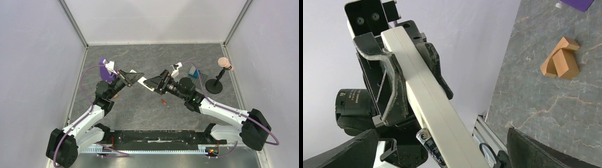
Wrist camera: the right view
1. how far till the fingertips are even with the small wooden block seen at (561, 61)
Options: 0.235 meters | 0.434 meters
0.235 meters
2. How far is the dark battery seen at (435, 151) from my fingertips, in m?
0.017 meters
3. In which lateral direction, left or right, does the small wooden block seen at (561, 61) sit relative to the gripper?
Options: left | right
right
